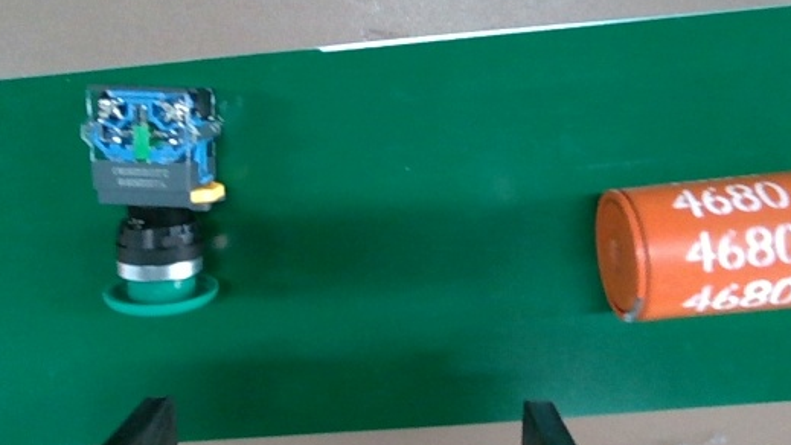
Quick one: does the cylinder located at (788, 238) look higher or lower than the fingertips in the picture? Higher
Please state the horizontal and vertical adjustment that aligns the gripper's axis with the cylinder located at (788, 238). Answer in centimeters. Right 13.0 centimeters / up 4.7 centimeters
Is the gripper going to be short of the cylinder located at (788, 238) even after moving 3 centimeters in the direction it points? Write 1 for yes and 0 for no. 0
